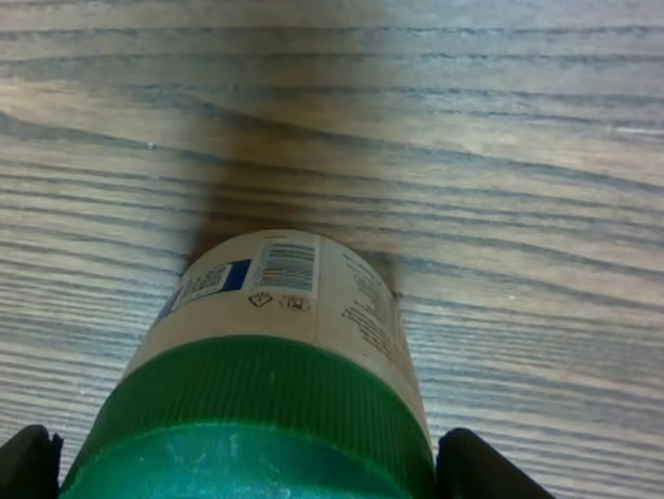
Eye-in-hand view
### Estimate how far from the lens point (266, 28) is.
13.6 cm

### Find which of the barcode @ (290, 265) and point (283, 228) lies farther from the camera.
Point (283, 228)

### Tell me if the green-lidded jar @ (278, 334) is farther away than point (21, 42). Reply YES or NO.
NO

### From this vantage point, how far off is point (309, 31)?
13.7 cm

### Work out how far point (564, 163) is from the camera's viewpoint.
15.0 cm

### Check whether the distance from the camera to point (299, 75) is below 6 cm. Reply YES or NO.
NO

